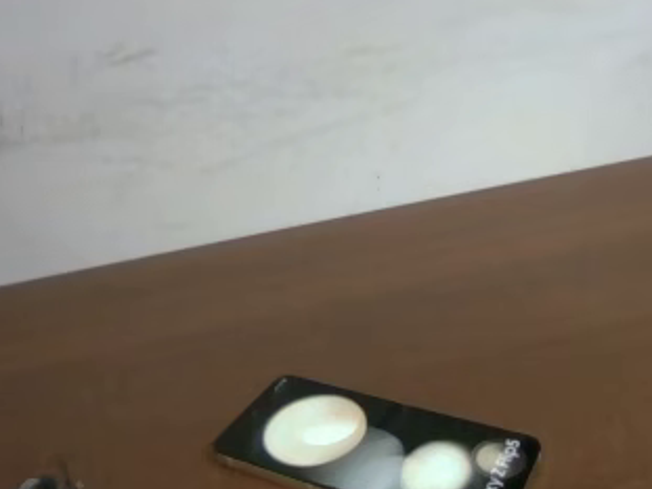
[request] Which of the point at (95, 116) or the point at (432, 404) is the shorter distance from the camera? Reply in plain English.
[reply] Depth-wise, of the point at (95, 116) and the point at (432, 404), the nearer is the point at (432, 404).
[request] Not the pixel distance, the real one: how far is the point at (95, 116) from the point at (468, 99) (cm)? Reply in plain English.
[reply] The point at (468, 99) lies at a distance from the point at (95, 116) of about 31.4 centimeters.
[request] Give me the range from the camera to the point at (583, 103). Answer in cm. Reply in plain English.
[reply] The depth of the point at (583, 103) is 62.5 centimeters.
